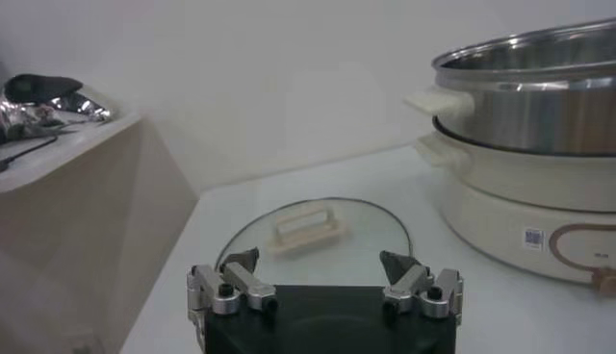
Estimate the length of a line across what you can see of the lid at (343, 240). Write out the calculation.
Physical span ~ 27.8 cm
Edges: (231, 239), (410, 242)
Span in the image = sqrt((410 - 231)**2 + (242 - 239)**2) = 179 px
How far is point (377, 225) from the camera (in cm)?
47.9
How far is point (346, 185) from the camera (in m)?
0.610
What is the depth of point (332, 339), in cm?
12.4
